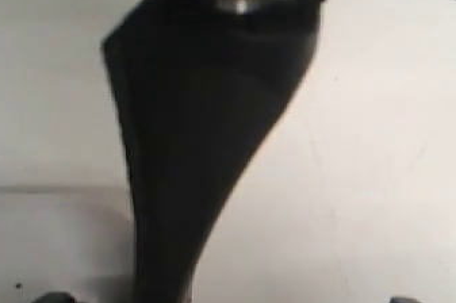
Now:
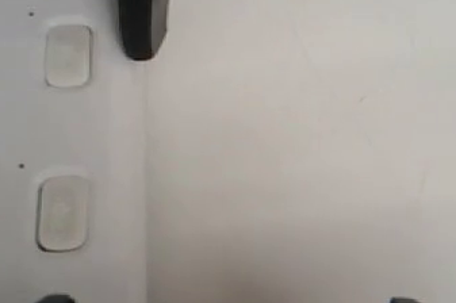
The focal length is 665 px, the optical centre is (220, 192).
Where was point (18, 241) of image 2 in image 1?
out of view
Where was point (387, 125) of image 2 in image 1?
out of view
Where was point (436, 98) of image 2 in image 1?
out of view
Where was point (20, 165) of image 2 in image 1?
out of view
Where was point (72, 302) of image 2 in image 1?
on the gripper
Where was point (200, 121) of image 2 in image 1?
out of view
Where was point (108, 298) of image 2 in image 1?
out of view
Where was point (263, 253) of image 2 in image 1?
out of view
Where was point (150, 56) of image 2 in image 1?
out of view
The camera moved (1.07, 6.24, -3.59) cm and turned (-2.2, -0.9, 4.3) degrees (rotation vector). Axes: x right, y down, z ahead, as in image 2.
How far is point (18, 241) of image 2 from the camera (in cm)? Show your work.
Same point in image 1: out of view, so can't triangulate
Estimated depth ≈ 15.2 cm
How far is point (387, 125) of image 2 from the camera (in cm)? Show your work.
Same point in image 1: out of view, so can't triangulate
Estimated depth ≈ 19.1 cm
